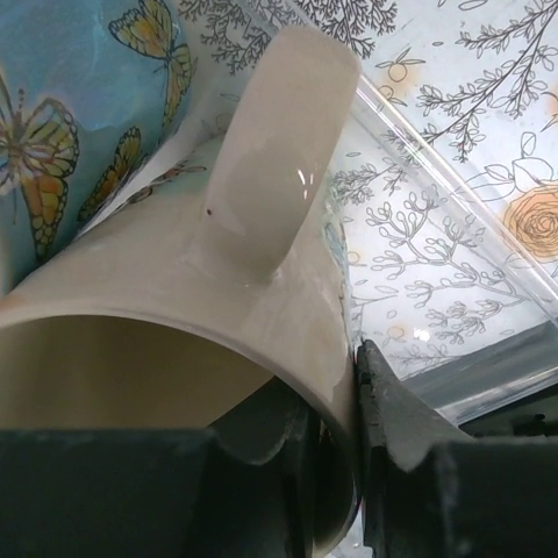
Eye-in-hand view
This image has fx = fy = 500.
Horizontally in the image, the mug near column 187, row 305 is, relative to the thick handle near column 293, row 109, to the left.
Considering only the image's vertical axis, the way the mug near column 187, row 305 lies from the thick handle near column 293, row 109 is down.
